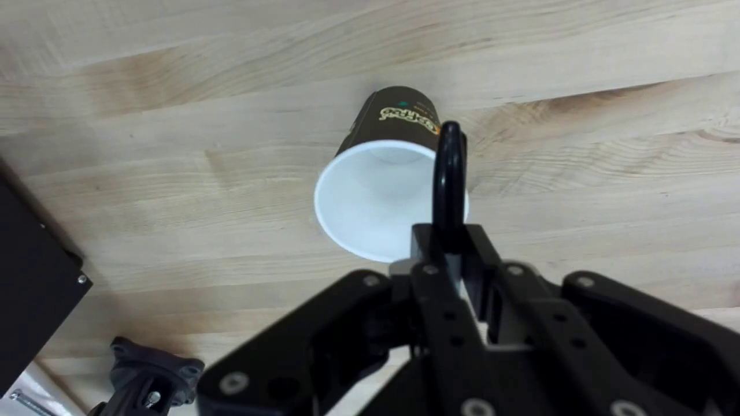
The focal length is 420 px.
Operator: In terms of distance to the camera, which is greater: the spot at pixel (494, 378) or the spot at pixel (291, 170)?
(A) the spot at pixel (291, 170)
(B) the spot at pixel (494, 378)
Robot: A
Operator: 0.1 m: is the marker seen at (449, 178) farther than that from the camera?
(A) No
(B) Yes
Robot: B
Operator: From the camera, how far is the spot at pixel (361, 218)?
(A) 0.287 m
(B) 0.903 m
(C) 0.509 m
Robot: A
